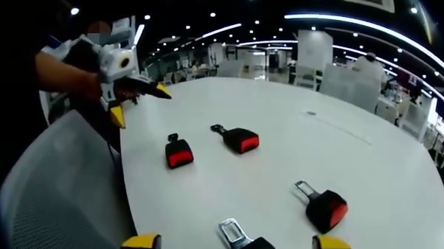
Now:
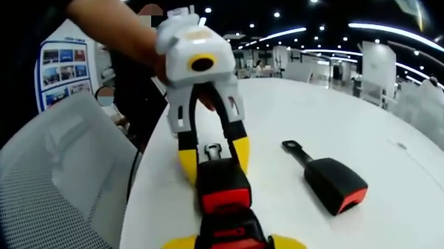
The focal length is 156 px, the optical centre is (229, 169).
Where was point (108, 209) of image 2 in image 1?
[109, 187]
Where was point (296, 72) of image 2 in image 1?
[228, 68]
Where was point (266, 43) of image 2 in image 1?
[201, 41]
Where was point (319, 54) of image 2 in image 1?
[254, 46]
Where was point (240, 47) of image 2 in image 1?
[176, 49]
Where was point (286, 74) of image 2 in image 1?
[220, 70]
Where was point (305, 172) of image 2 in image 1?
[223, 138]
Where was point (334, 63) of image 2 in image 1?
[270, 53]
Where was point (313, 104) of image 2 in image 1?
[239, 96]
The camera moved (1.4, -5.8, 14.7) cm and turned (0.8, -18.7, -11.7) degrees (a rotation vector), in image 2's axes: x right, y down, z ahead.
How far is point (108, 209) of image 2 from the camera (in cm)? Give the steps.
Same point in image 1: (109, 187)
Lens distortion: too large to triangulate
Depth by eye ≈ 16.5 cm
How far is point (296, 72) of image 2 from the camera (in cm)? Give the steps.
Same point in image 1: (228, 68)
Lens distortion: too large to triangulate
Depth by eye ≈ 129.7 cm
